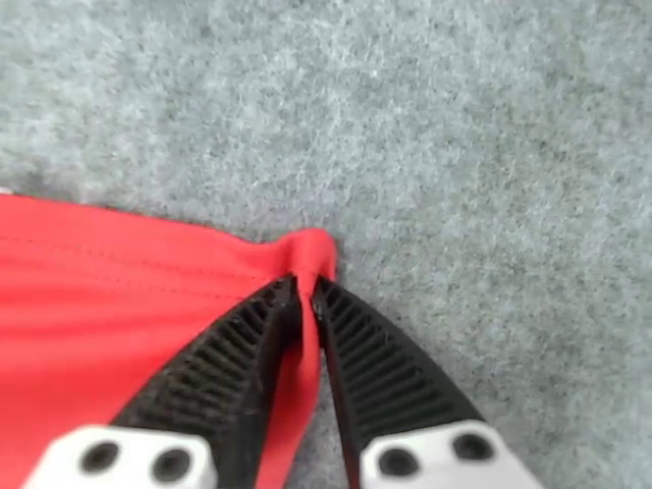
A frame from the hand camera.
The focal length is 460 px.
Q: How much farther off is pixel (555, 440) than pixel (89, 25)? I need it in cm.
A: 3.1 centimeters
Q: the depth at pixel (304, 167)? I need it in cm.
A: 12.1 centimeters
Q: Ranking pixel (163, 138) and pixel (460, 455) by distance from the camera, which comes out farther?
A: pixel (163, 138)
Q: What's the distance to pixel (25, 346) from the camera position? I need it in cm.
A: 11.8 centimeters
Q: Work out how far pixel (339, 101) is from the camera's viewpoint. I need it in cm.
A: 12.0 centimeters
